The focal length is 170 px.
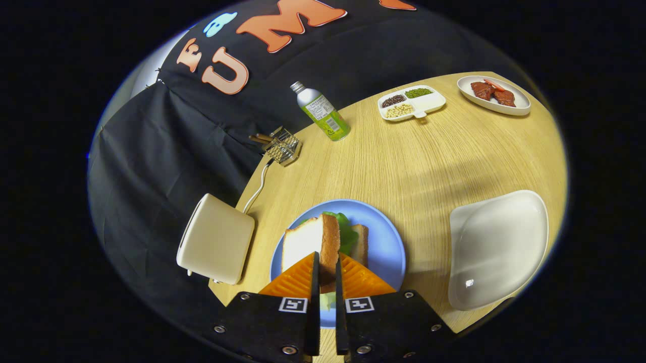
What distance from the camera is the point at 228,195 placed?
3.152 feet

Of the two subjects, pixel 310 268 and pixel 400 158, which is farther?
pixel 400 158

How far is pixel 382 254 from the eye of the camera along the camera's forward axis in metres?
0.161

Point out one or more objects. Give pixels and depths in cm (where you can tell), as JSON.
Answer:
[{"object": "green bottle", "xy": [323, 113], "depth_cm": 34.4}, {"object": "blue plate", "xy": [386, 242], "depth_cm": 16.5}, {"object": "round wooden table", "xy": [419, 162], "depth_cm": 22.2}, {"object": "leafy greens", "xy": [347, 233], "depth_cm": 18.2}, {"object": "small wire rack", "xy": [283, 146]}, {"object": "cream toaster", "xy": [216, 246], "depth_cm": 27.8}]

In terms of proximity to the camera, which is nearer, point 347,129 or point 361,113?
point 347,129

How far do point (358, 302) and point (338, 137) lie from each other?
401mm

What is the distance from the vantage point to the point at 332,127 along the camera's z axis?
1.237ft

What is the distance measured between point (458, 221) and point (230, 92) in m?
1.052

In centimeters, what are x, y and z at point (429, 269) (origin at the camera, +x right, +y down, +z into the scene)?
(10.6, 9.8, 12.8)

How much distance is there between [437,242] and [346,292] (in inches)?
4.88

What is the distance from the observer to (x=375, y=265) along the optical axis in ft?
0.524

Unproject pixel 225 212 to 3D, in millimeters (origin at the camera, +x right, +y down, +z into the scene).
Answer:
(-236, 65, 331)

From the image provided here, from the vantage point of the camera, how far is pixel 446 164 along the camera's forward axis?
18.6cm

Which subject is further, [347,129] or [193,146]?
[193,146]

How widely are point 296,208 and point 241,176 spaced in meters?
0.867

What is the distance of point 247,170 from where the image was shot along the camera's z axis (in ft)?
3.443

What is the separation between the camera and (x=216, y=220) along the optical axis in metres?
0.302

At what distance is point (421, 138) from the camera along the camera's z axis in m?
0.245
